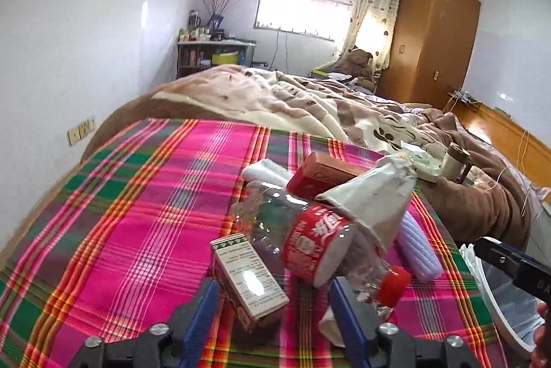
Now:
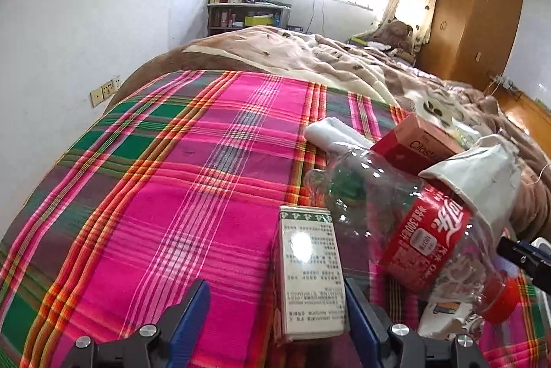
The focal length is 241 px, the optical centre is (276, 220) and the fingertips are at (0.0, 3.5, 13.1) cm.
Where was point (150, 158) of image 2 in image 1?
[125, 199]
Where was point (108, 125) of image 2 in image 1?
[91, 170]
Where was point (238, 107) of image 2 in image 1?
[193, 154]
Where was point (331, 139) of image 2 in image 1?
[258, 179]
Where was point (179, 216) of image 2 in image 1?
[146, 240]
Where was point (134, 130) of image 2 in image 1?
[112, 175]
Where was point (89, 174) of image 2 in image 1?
[78, 210]
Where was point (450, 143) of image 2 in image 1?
[353, 169]
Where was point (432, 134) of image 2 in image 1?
[331, 165]
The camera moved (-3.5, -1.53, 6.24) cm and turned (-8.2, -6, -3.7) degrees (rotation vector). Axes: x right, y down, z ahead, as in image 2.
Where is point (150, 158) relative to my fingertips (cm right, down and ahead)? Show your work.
Match in image 1: (125, 199)
Lens distortion: too large to triangulate
Depth ≈ 19.1 cm
Right of the camera ≈ -11.3 cm
Down from the camera ≈ -5.6 cm
From the fingertips = (right, down, depth) − fingertips = (-11.3, -5.6, 19.1) − (0.0, 3.5, 13.1) = (-11.3, -9.1, 6.0) cm
Between the fingers? no
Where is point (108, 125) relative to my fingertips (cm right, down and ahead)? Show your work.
Match in image 1: (91, 170)
Lens distortion: too large to triangulate
Depth ≈ 22.0 cm
Right of the camera ≈ -20.1 cm
Down from the camera ≈ -11.4 cm
From the fingertips = (right, down, depth) − fingertips = (-20.1, -11.4, 22.0) − (0.0, 3.5, 13.1) = (-20.1, -14.9, 8.9) cm
Between the fingers? no
